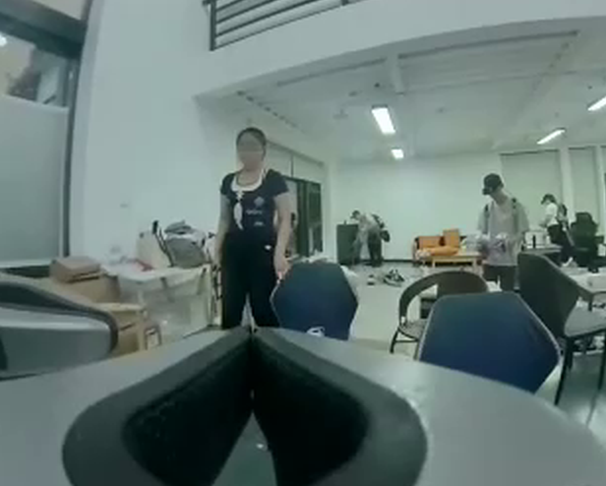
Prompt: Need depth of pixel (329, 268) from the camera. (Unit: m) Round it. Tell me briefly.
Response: Close to 2.1 m.

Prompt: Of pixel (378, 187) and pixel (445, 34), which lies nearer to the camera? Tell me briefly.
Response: Pixel (445, 34) is the nearer one.

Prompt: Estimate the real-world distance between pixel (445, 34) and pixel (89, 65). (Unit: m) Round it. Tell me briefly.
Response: 3.6 m or so.

